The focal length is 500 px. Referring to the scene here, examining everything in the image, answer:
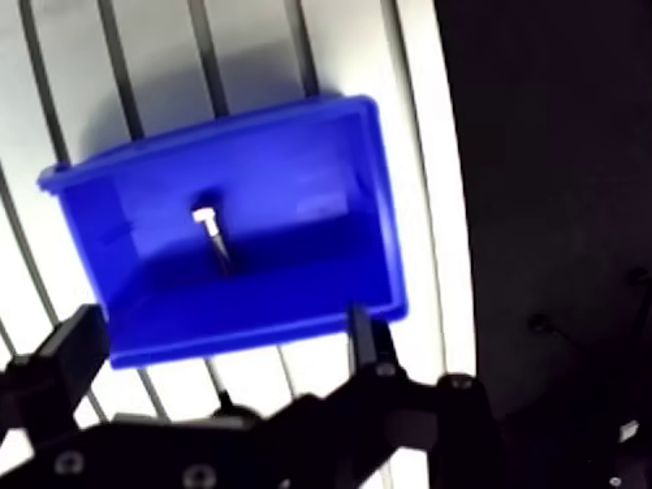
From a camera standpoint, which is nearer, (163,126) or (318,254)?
(163,126)

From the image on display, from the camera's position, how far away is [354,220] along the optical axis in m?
0.283

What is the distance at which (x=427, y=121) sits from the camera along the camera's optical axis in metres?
0.267

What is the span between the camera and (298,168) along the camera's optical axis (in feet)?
0.889

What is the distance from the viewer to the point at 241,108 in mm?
259

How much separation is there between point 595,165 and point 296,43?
127.0cm

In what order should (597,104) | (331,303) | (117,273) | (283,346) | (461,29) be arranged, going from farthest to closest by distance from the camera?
1. (597,104)
2. (461,29)
3. (283,346)
4. (117,273)
5. (331,303)

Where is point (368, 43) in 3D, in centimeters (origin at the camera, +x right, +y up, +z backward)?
(2.3, 10.7, -25.0)

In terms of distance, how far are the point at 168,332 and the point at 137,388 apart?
0.362 feet

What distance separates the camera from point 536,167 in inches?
48.65

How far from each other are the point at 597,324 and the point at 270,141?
1516mm

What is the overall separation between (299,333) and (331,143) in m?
0.104

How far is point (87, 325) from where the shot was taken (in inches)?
5.92

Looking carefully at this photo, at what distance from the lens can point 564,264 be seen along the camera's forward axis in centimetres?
134.5

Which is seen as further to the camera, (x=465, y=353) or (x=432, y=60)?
(x=465, y=353)

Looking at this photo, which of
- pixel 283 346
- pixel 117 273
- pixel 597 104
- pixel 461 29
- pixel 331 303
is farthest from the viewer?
pixel 597 104

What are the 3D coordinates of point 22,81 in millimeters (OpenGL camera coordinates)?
(-177, 97, -242)

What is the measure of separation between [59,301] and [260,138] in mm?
171

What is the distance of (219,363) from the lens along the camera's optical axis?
31.7cm

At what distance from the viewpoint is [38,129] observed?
254mm

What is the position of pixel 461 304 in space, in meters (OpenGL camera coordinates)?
(0.087, -0.039, -0.312)

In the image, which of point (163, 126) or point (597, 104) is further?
point (597, 104)

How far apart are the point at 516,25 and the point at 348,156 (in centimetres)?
107.7
